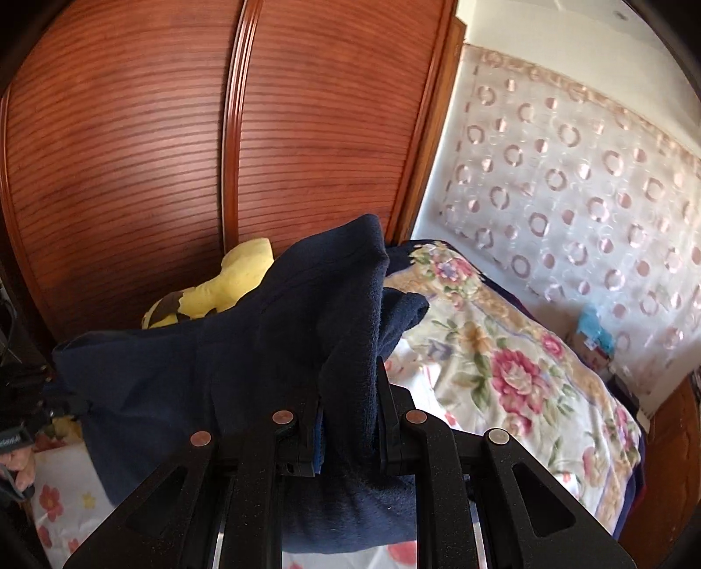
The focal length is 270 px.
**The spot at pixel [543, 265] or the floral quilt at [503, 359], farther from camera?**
The spot at pixel [543, 265], I'd say.

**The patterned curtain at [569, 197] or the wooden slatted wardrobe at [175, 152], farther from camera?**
The patterned curtain, I'd say.

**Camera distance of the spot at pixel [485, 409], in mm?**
Close to 618 mm.

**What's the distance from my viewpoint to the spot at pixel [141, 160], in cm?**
It's about 44.3 cm away.

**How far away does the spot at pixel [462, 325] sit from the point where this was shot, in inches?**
The depth is 33.7 in.

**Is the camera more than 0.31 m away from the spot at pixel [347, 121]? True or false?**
True.

